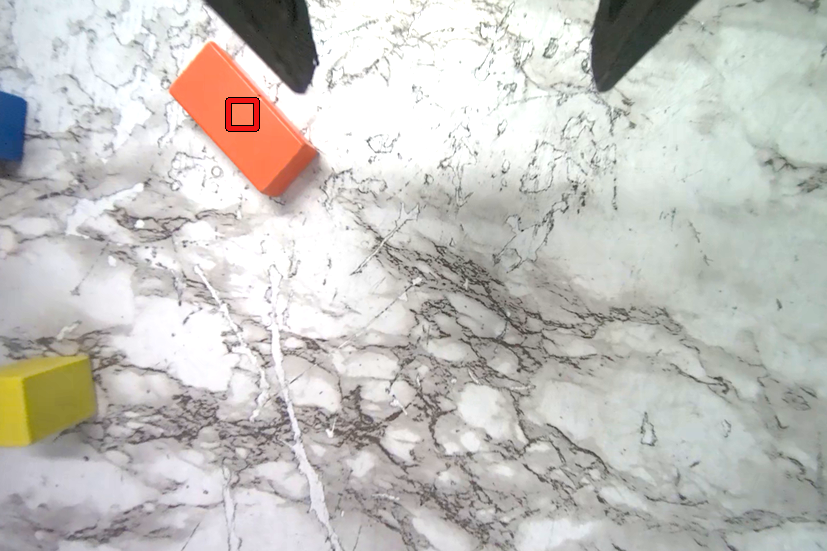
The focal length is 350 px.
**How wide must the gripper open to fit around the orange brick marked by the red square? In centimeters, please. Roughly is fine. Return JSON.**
{"estimate_cm": 3}

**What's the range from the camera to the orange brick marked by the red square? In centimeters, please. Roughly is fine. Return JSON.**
{"estimate_cm": 16}

